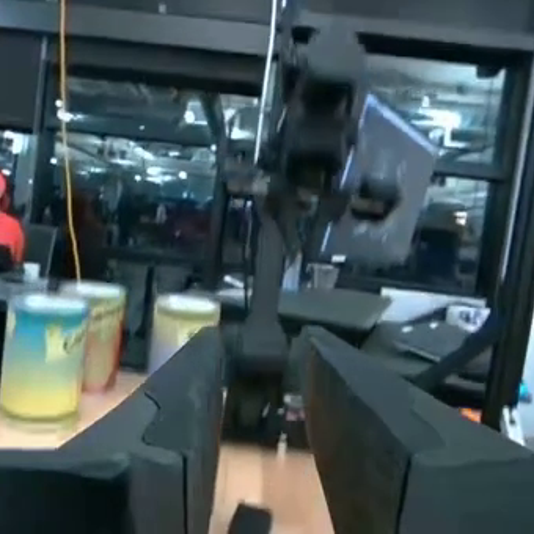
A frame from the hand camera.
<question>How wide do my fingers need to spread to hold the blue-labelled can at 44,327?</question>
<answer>roughly 62 mm</answer>
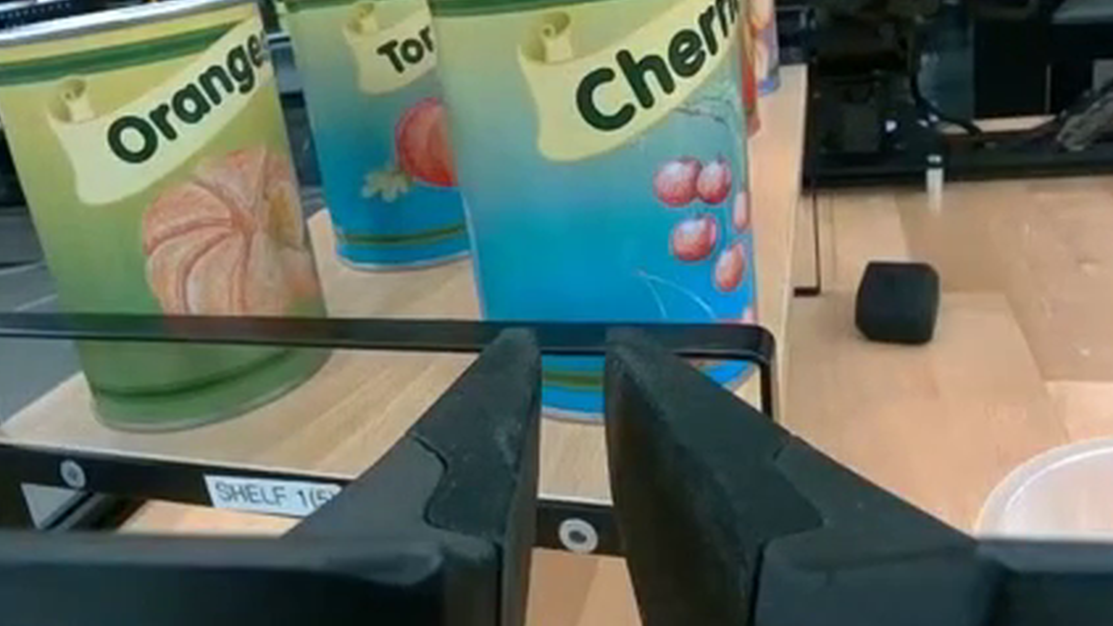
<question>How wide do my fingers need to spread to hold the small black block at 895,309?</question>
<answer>roughly 43 mm</answer>
